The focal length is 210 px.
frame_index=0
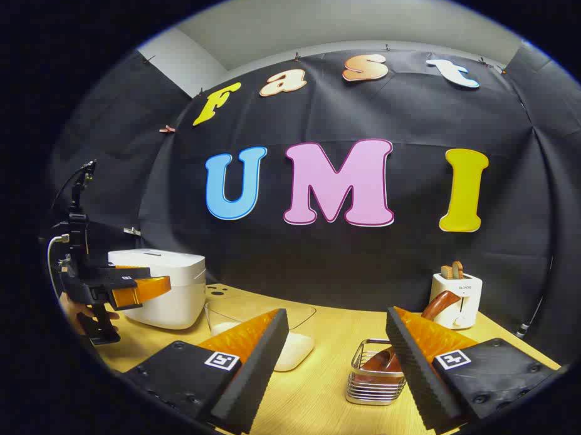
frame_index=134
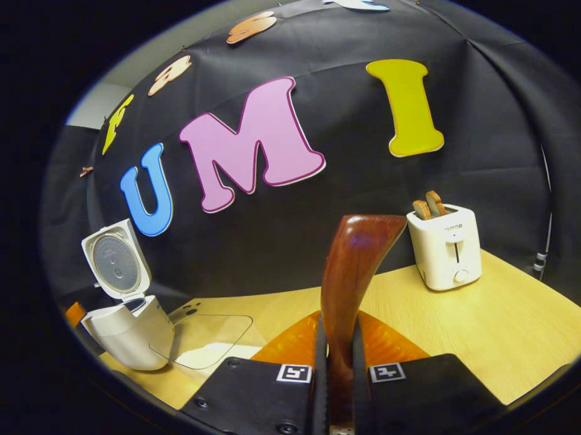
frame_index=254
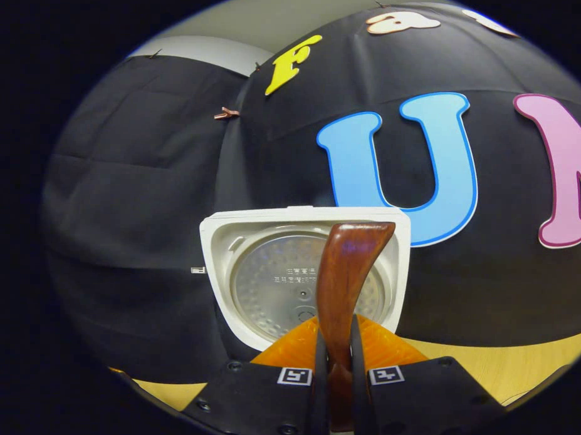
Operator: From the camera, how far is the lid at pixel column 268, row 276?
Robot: 7.9 inches.
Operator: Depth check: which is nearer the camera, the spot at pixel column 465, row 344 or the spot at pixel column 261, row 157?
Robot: The spot at pixel column 465, row 344.
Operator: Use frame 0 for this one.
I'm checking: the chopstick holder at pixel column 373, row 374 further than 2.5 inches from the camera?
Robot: Yep.
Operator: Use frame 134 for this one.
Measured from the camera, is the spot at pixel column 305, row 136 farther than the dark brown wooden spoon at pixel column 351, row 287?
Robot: Yep.
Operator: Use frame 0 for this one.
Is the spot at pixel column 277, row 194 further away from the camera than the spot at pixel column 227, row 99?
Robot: Nope.
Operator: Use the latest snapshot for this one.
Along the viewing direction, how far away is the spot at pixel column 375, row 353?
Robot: 2.8 inches.
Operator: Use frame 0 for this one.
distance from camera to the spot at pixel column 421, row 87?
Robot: 19.9 inches.
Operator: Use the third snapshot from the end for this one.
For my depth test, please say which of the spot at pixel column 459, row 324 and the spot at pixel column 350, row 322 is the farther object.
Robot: The spot at pixel column 350, row 322.
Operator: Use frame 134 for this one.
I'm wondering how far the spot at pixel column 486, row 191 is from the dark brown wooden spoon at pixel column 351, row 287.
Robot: 21.4 inches.
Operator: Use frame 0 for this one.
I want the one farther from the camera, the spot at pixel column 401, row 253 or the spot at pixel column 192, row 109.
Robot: The spot at pixel column 192, row 109.
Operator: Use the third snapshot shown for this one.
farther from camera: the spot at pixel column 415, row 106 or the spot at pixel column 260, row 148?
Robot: The spot at pixel column 260, row 148.
